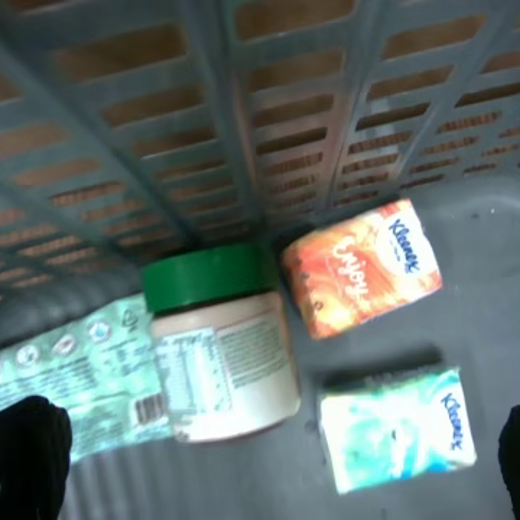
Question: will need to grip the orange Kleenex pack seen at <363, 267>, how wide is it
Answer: roughly 5.3 centimeters

